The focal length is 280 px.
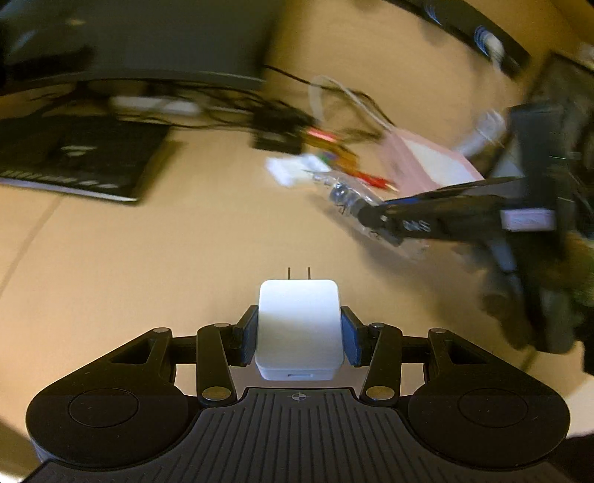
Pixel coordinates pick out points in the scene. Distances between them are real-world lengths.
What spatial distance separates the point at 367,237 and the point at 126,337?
28.0cm

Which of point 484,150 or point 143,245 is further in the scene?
point 484,150

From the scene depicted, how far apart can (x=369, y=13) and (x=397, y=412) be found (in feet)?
1.790

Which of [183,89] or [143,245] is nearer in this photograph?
[143,245]

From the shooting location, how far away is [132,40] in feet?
0.825

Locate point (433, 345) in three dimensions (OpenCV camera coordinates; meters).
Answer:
(0.044, 0.031, 0.078)

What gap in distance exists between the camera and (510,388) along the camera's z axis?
0.162 ft

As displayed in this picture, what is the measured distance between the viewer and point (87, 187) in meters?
0.230

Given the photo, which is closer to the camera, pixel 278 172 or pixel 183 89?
pixel 278 172

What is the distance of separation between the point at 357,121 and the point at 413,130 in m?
0.128

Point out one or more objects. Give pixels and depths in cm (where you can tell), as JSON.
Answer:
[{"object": "pink box", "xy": [427, 164]}, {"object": "white plug adapter", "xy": [299, 331], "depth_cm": 12.9}]

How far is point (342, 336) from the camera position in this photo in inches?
4.99

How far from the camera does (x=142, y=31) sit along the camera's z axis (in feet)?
0.809

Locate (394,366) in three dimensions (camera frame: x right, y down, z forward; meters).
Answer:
(0.028, 0.034, 0.072)

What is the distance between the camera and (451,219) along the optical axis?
0.152 metres

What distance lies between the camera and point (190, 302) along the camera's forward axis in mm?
220

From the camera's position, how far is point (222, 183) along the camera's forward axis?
328 millimetres

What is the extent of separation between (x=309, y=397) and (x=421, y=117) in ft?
1.970
